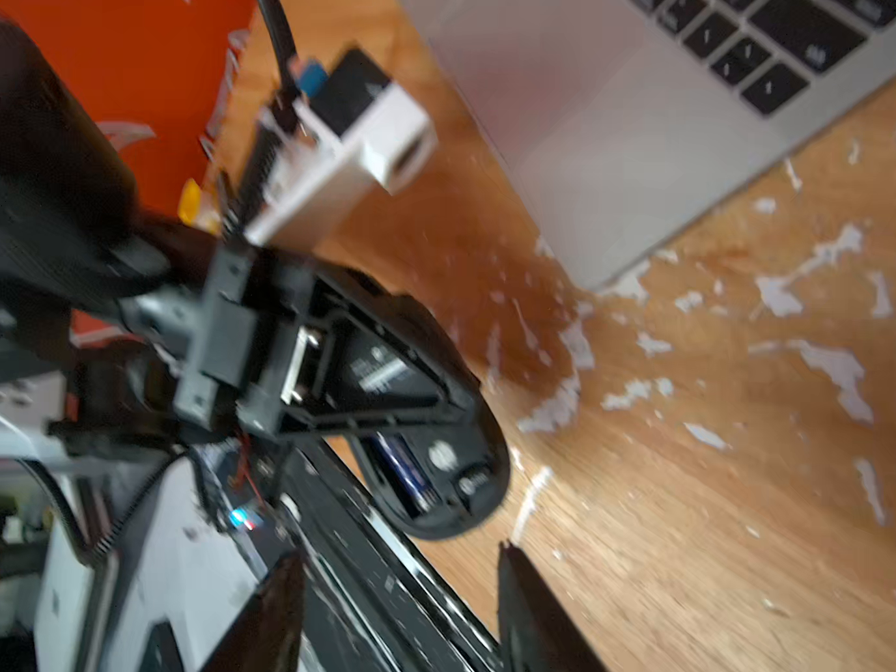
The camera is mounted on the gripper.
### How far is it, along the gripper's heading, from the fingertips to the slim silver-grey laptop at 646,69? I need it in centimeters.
17.6 cm along the approach axis.

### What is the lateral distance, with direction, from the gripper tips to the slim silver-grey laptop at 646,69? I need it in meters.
Roughly 0.115 m right.

